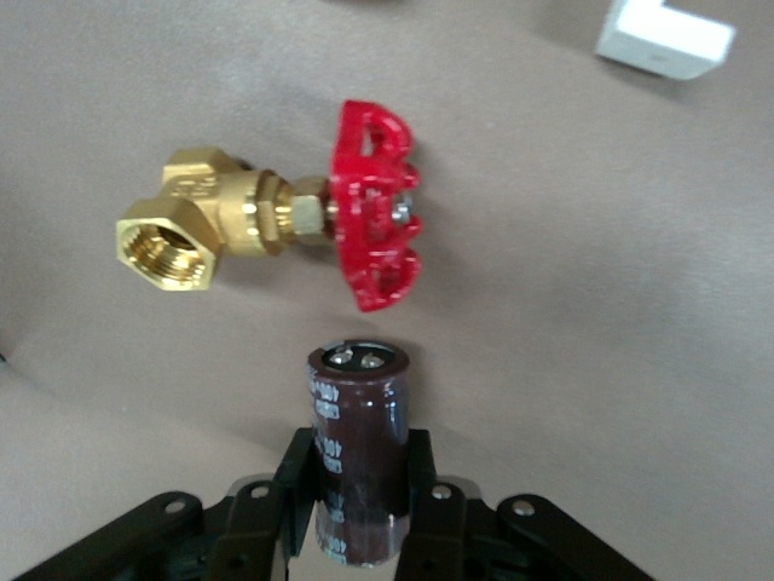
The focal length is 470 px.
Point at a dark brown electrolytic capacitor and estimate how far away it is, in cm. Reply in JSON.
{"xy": [354, 400], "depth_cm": 12.8}
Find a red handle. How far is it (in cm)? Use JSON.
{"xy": [354, 208], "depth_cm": 9.8}
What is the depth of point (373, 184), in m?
0.100
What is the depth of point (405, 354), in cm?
14.6
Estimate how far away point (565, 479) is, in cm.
16.8
